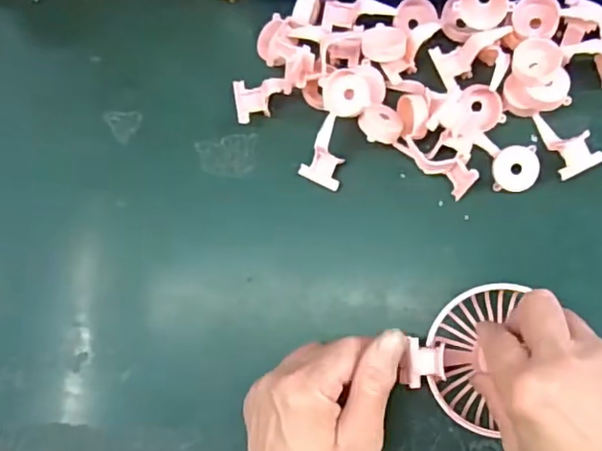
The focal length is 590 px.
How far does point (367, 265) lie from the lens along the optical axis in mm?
388

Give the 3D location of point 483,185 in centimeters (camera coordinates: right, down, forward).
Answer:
(12.0, -2.5, 37.5)

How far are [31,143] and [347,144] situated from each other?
0.248 metres

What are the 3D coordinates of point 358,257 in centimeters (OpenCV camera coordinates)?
(3.9, 2.3, 39.0)

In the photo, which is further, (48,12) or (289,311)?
(48,12)

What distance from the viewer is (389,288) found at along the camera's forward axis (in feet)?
1.250

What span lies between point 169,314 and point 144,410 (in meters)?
0.070

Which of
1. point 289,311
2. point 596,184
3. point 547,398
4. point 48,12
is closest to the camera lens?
point 547,398

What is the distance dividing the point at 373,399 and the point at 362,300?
0.283ft

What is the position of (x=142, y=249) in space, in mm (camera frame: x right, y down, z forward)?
(-113, 20, 442)

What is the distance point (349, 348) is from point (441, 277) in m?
0.088

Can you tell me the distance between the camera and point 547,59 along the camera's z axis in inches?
13.95

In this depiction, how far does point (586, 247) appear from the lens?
35.7cm

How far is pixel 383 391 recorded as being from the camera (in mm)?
315

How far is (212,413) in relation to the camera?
407 millimetres

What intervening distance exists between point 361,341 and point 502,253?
4.57 inches

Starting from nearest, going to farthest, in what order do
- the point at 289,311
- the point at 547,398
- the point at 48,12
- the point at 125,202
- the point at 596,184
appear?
1. the point at 547,398
2. the point at 596,184
3. the point at 289,311
4. the point at 125,202
5. the point at 48,12

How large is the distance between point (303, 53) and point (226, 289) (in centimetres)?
16.6

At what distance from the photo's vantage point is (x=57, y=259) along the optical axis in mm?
459

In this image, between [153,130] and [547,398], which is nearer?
[547,398]

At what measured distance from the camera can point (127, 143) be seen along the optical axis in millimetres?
455

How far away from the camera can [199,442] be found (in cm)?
40.6

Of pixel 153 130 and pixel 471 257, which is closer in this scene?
pixel 471 257
